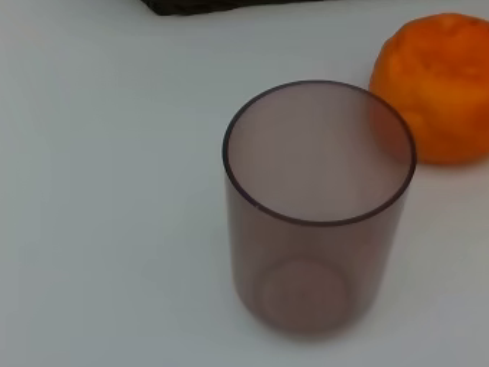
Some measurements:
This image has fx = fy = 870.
Q: To find the mauve cup in a copy of this photo flipped top-to-bottom, should you look on the left or right?
A: right
Q: If y grows downward from the top of the photo, does the mauve cup have a smaller y than the orange at [452, 71]?
A: no
Q: Taking error as where the robot ended minus where it should be, in image x increasing rightward: if it should be at the mauve cup but ended at the orange at [452, 71], is the error positive or negative?
A: positive
